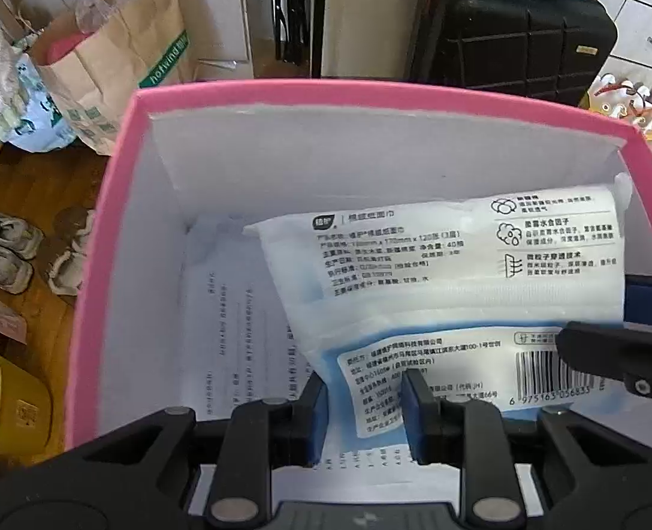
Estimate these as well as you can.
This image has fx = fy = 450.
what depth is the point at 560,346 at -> approximately 13.5cm
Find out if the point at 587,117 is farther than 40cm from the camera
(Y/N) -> N
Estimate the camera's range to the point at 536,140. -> approximately 16.6cm
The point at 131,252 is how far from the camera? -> approximately 14.7cm
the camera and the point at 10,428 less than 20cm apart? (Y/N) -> N
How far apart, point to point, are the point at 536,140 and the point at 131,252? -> approximately 16.3cm
